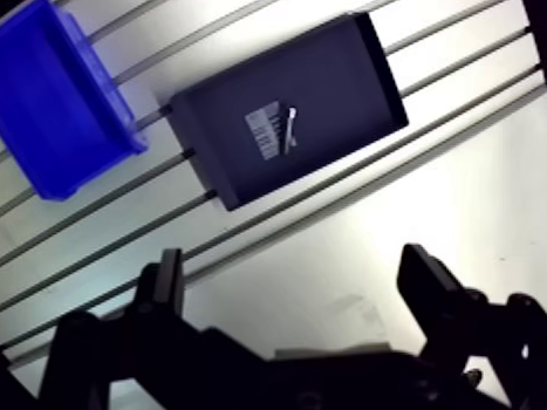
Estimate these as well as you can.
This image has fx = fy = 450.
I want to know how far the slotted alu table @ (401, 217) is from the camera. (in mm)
~509 millimetres
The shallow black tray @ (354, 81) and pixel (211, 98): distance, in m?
~0.147 metres
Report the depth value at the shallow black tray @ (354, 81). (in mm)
~446 millimetres
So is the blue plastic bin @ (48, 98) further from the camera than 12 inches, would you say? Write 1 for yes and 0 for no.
1
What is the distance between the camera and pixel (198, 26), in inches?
~15.9 inches
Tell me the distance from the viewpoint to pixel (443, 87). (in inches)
~18.6 inches
